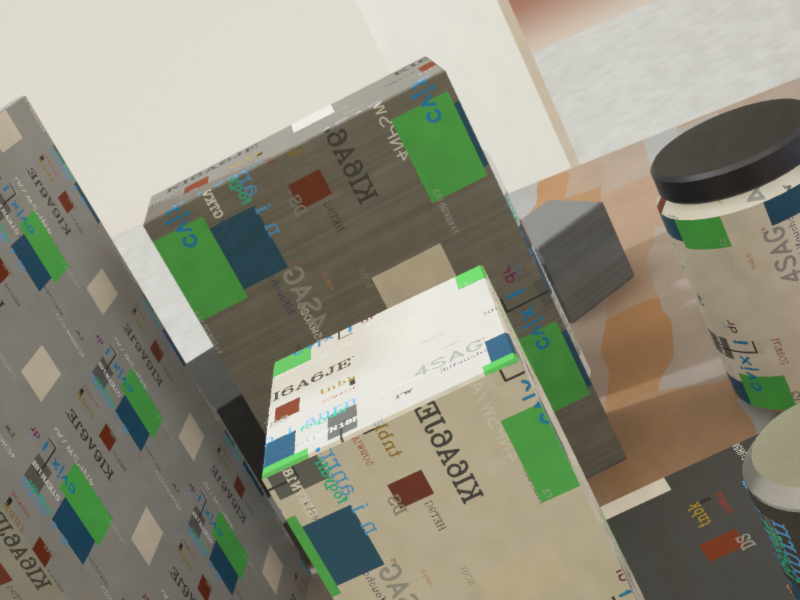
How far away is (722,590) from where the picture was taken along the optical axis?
0.487 meters

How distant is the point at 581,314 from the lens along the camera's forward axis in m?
0.801

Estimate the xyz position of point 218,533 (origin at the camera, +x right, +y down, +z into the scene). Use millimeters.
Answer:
(-87, 112, 580)

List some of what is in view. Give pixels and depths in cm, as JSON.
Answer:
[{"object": "cube", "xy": [578, 253], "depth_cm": 79.5}]

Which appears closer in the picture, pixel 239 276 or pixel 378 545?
pixel 378 545

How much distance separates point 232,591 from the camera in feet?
1.870

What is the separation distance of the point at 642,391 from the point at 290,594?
0.737 ft

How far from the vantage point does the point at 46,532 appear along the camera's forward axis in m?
0.448

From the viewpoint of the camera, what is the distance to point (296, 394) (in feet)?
1.080

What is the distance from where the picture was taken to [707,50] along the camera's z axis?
3904 mm

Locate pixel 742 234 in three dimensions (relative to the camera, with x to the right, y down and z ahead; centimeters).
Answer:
(15.6, -3.0, 54.9)

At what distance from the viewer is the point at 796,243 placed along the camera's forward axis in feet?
1.797

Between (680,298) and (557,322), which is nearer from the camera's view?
(557,322)

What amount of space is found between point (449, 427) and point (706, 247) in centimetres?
30.7

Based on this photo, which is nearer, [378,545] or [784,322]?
[378,545]

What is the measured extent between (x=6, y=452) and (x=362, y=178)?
0.207 metres

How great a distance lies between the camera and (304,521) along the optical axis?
0.977 ft

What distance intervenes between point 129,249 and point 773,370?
4.900 meters
